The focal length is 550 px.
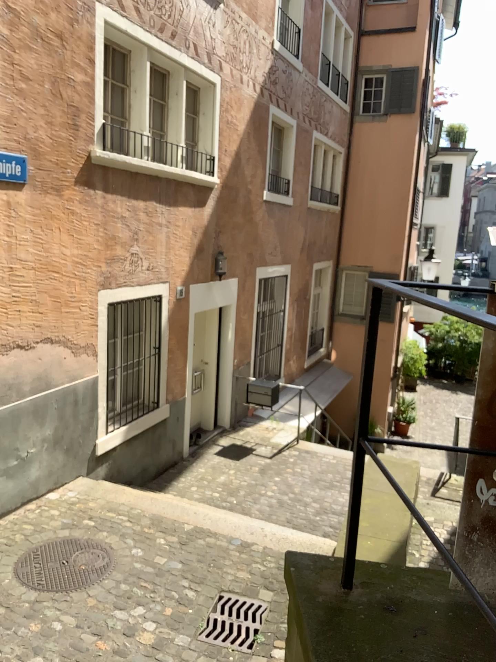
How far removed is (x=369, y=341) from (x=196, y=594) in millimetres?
3060

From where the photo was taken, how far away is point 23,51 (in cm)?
425

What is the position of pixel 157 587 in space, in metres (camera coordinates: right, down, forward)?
(-0.65, 1.84, 3.95)

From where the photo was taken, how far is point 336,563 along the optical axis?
5.61 feet

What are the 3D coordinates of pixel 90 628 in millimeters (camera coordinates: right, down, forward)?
(-986, 1858, 3432)

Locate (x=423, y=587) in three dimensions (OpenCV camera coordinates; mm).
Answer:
(520, 768, 1646)

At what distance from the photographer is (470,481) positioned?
1.59 meters

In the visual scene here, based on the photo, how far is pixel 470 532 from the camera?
1.62m

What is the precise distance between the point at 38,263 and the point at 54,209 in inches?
19.7

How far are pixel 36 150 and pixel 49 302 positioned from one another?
1287mm

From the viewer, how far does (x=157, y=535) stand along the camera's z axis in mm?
4637

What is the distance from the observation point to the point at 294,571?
1672mm

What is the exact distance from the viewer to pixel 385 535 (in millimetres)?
4051

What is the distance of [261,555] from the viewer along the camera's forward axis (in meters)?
4.40

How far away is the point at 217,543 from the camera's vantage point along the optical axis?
4.55 meters
